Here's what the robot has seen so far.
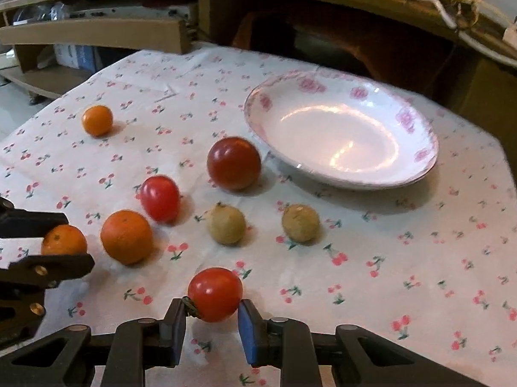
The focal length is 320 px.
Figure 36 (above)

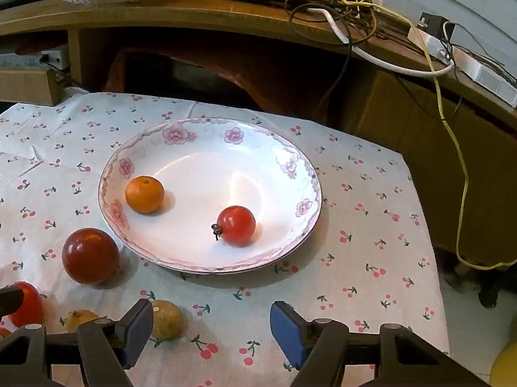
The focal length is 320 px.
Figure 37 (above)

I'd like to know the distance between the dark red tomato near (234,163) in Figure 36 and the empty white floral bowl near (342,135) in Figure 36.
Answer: ~125 millimetres
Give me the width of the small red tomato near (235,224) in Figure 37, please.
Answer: Probably around 30 millimetres.
